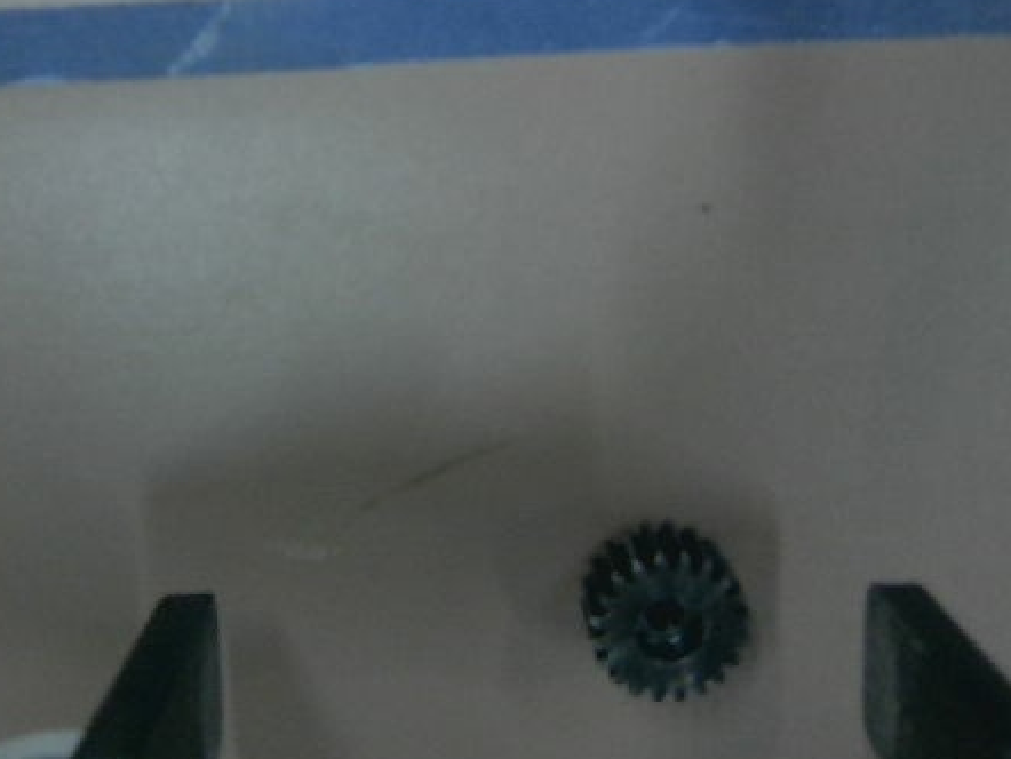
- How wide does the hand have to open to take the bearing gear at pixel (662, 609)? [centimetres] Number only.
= 2.2
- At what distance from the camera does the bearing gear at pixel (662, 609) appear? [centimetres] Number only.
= 14.7
